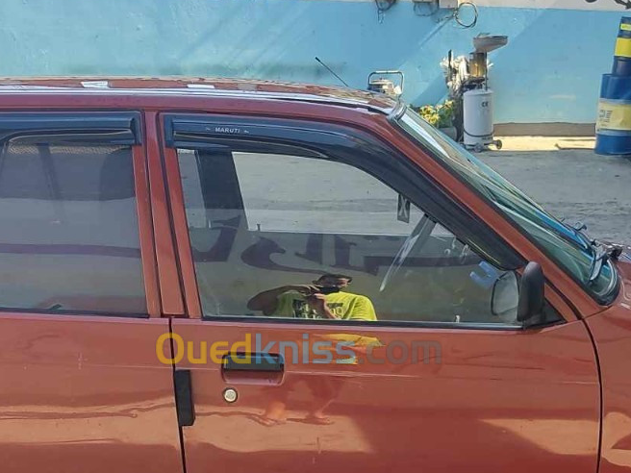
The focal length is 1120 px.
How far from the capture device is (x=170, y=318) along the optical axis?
308cm

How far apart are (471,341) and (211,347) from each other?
711mm

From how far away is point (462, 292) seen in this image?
10.5ft

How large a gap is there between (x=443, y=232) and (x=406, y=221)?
19 centimetres

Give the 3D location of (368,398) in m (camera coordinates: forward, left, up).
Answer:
(3.05, -0.15, -0.44)

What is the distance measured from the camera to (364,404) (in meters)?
3.05

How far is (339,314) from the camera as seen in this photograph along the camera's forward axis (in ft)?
10.5

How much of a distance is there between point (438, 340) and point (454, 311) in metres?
0.13

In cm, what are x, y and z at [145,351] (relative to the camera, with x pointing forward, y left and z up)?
(306, 46, -31)

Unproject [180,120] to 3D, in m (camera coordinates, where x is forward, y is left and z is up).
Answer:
(3.22, 0.38, 0.32)

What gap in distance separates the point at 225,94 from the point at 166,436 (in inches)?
39.8

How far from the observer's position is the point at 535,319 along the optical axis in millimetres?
3048

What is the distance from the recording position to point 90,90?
131 inches

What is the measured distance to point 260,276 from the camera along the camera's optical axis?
10.6ft

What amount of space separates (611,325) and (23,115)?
1.74 meters

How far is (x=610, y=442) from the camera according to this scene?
10.0 feet

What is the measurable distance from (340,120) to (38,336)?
3.38 ft

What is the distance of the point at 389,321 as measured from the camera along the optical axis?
3.12 m
